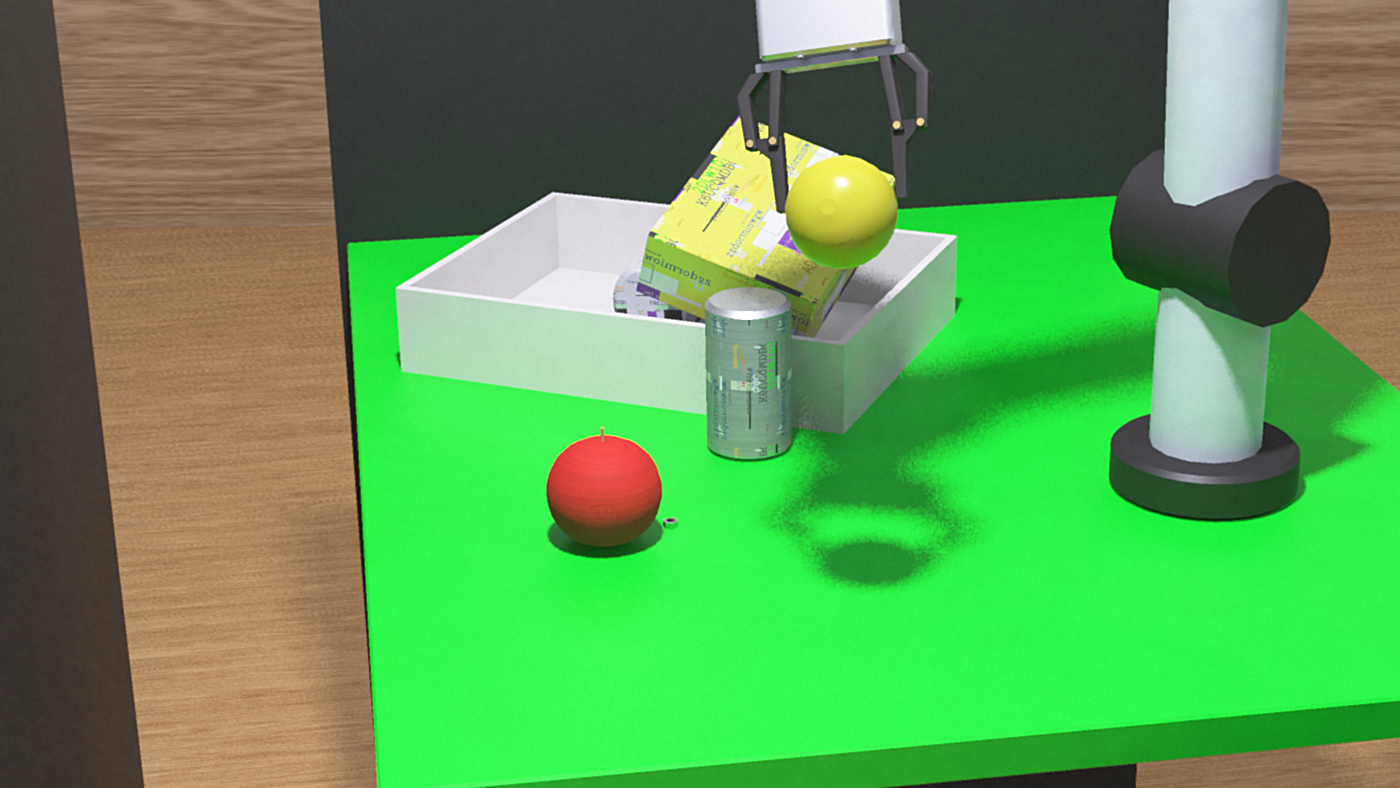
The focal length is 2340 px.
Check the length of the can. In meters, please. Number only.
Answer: 0.13
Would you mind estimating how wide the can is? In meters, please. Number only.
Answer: 0.06
